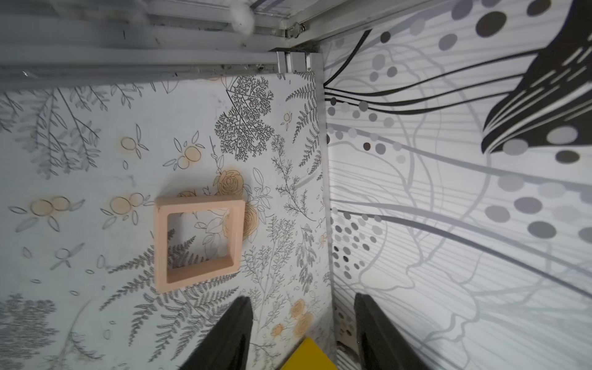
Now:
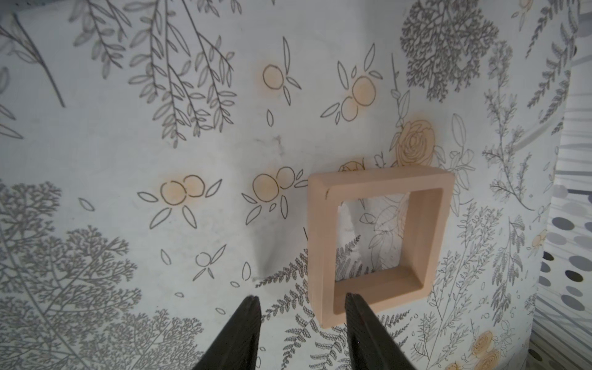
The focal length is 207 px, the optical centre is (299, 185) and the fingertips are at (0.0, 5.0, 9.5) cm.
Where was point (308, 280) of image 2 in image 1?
[154, 267]
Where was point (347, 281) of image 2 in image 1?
[185, 266]
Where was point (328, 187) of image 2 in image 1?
[160, 205]
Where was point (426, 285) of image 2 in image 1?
[235, 264]
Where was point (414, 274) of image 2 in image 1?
[231, 258]
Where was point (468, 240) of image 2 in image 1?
[275, 238]
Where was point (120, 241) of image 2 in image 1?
out of view
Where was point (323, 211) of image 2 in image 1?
[158, 220]
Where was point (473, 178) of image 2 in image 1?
[272, 202]
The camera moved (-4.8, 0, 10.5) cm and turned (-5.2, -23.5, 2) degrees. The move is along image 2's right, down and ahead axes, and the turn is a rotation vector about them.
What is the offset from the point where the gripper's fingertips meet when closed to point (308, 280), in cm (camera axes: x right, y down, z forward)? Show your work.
Match in image 1: (154, 267)
Lens distortion: small
With the camera's turn undone = (154, 267) rotated by (5.2, 23.5, -2) degrees = (261, 237)
Shift in x = 261 - 308 = -47 px
Pixels from centre = 261 - 299 = -38 px
Depth = (focal length * move right - pixels from centre * move ahead) / shift = (207 * (-4.8) - (-38) * 10.5) / (-47) = (-993.6 - (-399)) / (-47) = -594.6 / (-47) = 12.7 cm
Right of the camera ~ 0.6 cm
Down from the camera ~ 5.4 cm
From the fingertips = (right, down, depth) - fingertips = (0.6, 5.4, 12.7) - (0.0, 5.0, 9.5) = (0.6, 0.4, 3.2) cm
Would the fingertips close on that exact spot? no
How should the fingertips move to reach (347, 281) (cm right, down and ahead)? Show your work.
Match in image 1: (185, 266)
Lens distortion: small
With the camera's turn undone = (185, 266) rotated by (5.2, 23.5, -2) degrees = (283, 239)
Shift in x = 283 - 347 = -64 px
Pixels from centre = 283 - 299 = -16 px
Depth = (focal length * move right - pixels from centre * move ahead) / shift = (207 * (-4.8) - (-16) * 10.5) / (-64) = (-993.6 - (-168)) / (-64) = -825.6 / (-64) = 12.9 cm
Right of the camera ~ 3.0 cm
Down from the camera ~ 5.5 cm
From the fingertips = (right, down, depth) - fingertips = (3.0, 5.5, 12.9) - (0.0, 5.0, 9.5) = (3.0, 0.5, 3.4) cm
Would the fingertips close on that exact spot? no
